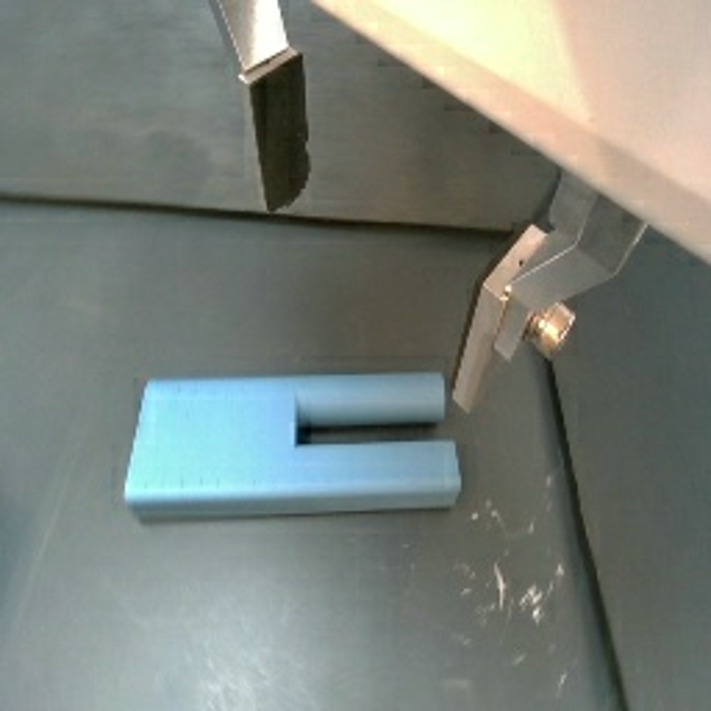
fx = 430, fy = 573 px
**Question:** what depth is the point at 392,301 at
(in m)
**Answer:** Looks like 0.272 m.

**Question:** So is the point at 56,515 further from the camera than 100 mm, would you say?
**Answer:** Yep.

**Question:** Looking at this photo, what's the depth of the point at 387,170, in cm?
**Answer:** 28.9 cm from the camera.

